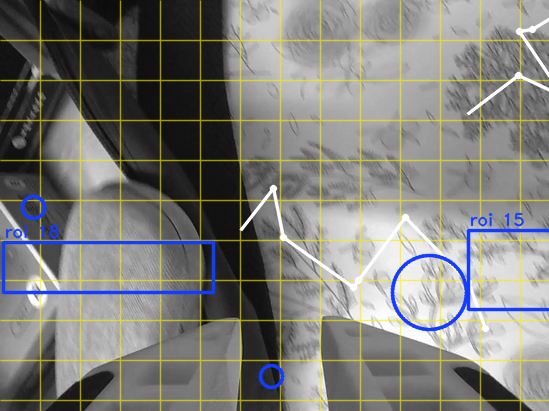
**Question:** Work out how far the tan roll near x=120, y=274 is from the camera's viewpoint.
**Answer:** 12.0 cm

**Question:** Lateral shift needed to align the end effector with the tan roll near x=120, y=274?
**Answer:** Left by 5.7 cm

